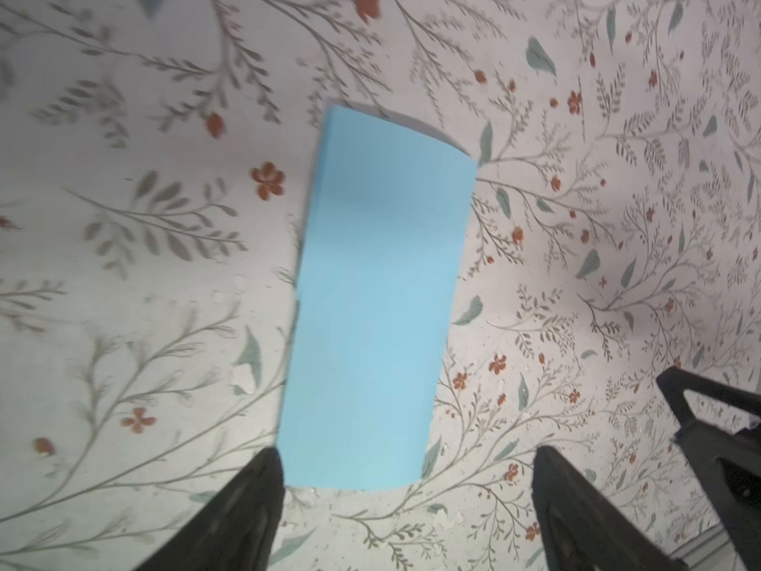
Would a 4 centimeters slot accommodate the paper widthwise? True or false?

false

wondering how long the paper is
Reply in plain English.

Measured along its longest side, the paper is about 21.1 centimeters.

